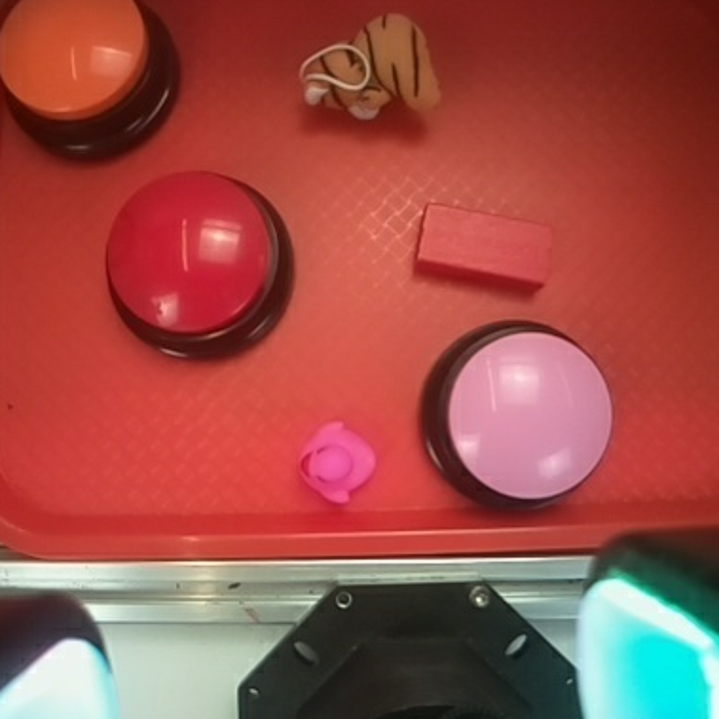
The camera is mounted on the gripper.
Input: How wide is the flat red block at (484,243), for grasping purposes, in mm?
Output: About 31 mm, judging by the image.
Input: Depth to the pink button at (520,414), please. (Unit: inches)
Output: 10.2 in.
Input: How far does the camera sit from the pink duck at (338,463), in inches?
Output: Somewhere near 10.9 in.
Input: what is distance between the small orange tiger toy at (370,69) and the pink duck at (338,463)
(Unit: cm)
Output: That's roughly 17.0 cm.
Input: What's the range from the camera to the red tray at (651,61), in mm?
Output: Roughly 302 mm from the viewpoint.
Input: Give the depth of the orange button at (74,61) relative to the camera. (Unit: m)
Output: Estimated at 0.265 m.
